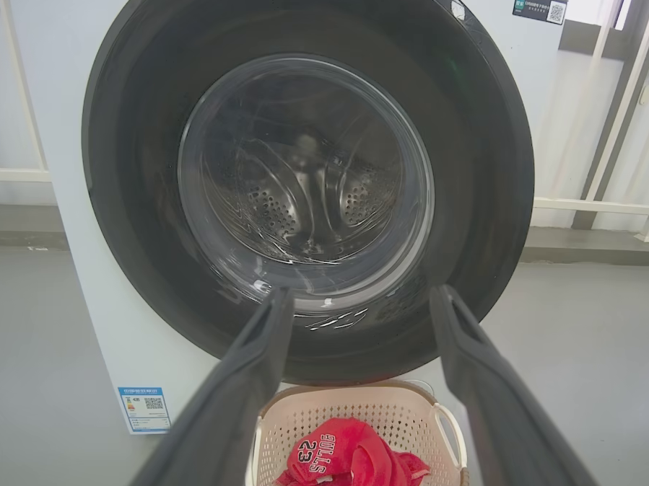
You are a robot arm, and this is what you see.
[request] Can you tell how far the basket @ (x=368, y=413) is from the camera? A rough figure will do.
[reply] 60 centimeters.
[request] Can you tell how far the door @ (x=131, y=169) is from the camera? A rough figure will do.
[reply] 40 centimeters.
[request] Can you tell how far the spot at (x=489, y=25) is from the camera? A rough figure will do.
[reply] 38 centimeters.
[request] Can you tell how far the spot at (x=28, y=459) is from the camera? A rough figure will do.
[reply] 60 centimeters.
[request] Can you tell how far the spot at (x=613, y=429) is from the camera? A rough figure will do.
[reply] 66 centimeters.
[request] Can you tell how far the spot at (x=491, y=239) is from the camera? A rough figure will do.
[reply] 38 centimeters.
